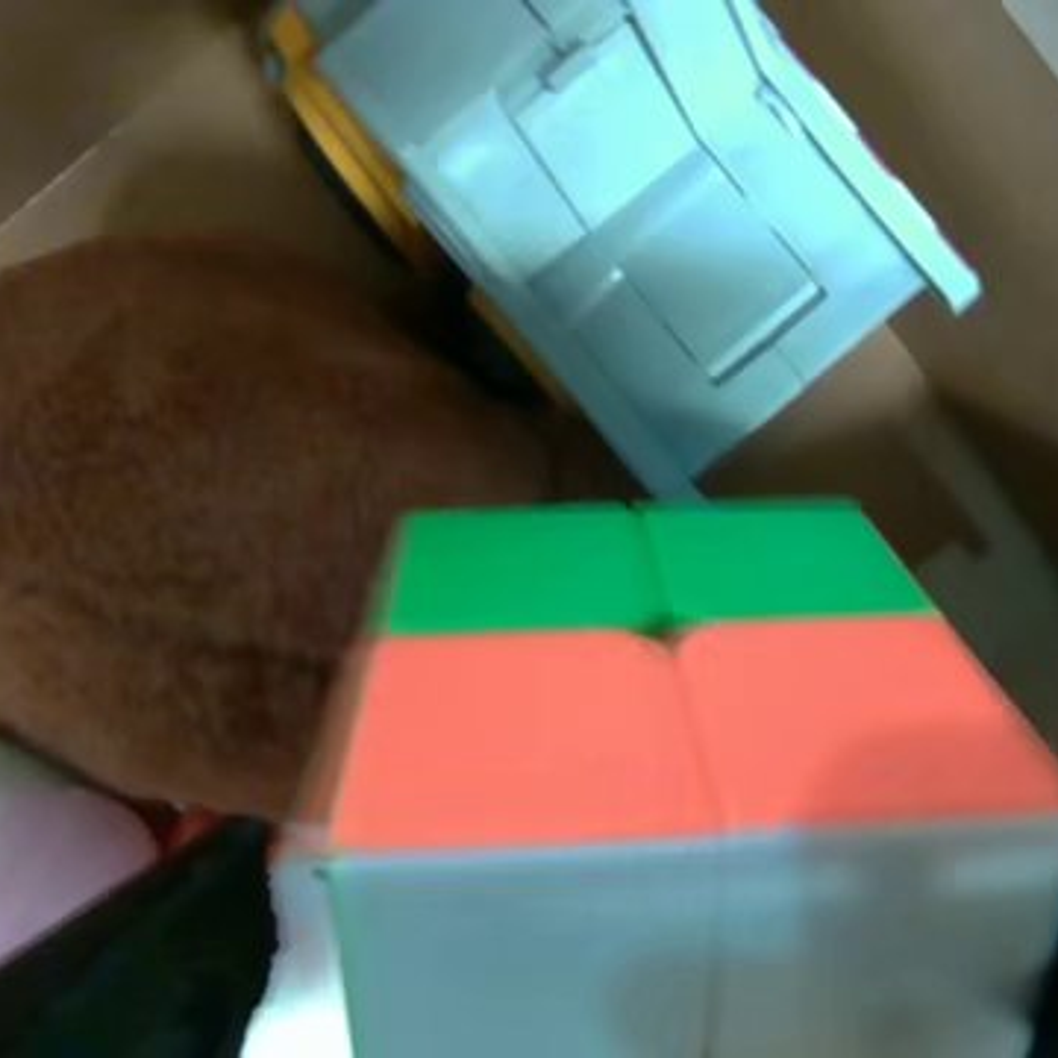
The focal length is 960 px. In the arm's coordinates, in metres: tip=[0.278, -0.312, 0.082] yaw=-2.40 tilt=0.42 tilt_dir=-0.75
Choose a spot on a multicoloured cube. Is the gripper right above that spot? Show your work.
Multicoloured cube: at (686, 833)
Where the gripper would land: (578, 867)
Error right in the image ≈ 0.009 m
Error up in the image ≈ 0.015 m
Image right, in the arm's axes = (cos(yaw), sin(yaw)) = (cos(-2.40), sin(-2.40)) = (-0.737, -0.675)
Image up, in the arm's axes = (-sin(yaw), cos(yaw)) = (0.675, -0.737)
Move = error right × image right + error up × image up = 0.009 × (-0.737, -0.675) + 0.015 × (0.675, -0.737) = (0.003, -0.017) m
New position = tip + move = (0.278, -0.312) + (0.003, -0.017) = (0.281, -0.329) m
Length of the move = √(0.003² + (-0.017)²) = 0.017 m
Lined up (within 0.02 m)? 0.017 < 0.02, so yes
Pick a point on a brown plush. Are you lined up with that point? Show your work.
Brown plush: at (189, 424)
Where the gripper would land: (578, 867)
Error right in the image ≈ -0.047 m
Error up in the image ≈ 0.045 m
Image right, in the arm's axes = (cos(yaw), sin(yaw)) = (cos(-2.40), sin(-2.40)) = (-0.737, -0.675)
Image up, in the arm's axes = (-sin(yaw), cos(yaw)) = (0.675, -0.737)
Move = error right × image right + error up × image up = -0.047 × (-0.737, -0.675) + 0.045 × (0.675, -0.737) = (0.065, -0.001) m
New position = tip + move = (0.278, -0.312) + (0.065, -0.001) = (0.343, -0.313) m
Length of the move = √(0.065² + (-0.001)²) = 0.065 m
Lined up (within 0.02 m)? 0.065 ≥ 0.02, so no
